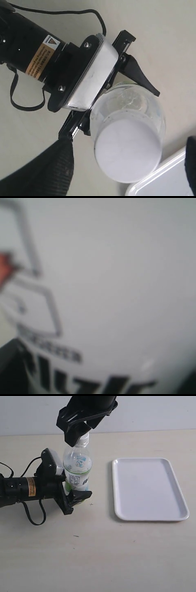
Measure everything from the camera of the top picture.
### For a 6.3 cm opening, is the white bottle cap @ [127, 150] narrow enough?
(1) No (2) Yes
2

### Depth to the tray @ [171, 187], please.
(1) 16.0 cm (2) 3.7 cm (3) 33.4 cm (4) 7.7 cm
3

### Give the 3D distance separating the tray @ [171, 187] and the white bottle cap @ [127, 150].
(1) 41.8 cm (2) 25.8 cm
2

